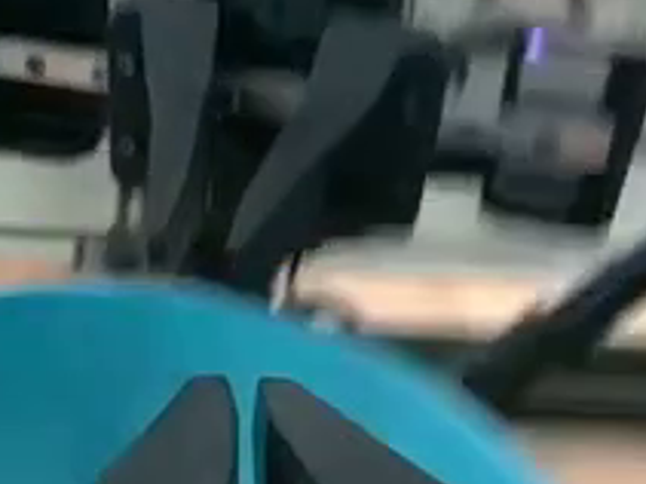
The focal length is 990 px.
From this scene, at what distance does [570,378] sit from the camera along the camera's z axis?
0.560m

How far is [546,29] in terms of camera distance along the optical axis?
261 millimetres

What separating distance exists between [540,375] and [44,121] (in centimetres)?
32.2

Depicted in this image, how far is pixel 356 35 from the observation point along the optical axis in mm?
243

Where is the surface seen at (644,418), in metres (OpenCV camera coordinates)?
(0.165, 0.092, 0.554)

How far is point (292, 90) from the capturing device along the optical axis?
259 mm

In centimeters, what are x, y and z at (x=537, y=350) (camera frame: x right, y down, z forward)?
(10.4, 5.5, 52.1)

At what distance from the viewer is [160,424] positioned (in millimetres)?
90

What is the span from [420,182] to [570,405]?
32.3 centimetres

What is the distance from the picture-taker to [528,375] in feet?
1.721

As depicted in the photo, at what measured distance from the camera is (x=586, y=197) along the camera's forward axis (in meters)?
0.274

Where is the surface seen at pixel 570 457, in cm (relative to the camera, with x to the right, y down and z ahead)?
(12.0, 10.8, 52.0)

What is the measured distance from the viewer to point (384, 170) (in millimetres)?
254

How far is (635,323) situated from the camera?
642 mm
